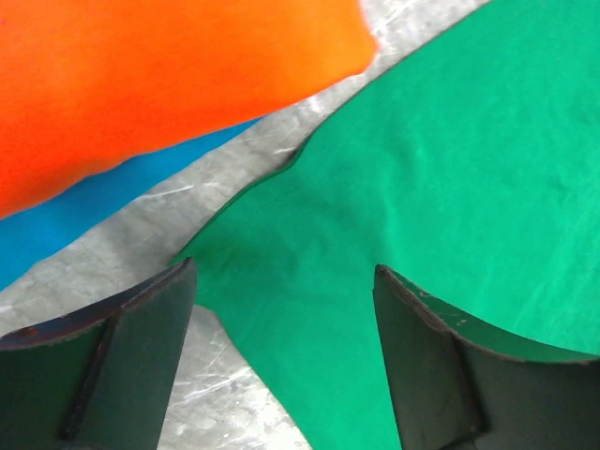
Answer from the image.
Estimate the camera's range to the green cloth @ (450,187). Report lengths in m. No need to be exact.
Around 0.28 m.

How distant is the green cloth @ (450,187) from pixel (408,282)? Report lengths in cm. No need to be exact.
Around 19 cm.

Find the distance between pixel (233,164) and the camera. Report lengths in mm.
Around 196 mm.

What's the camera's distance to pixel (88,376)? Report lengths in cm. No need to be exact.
Around 7 cm.

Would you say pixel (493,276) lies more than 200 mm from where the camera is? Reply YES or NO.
YES.

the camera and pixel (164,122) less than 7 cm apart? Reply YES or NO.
NO.

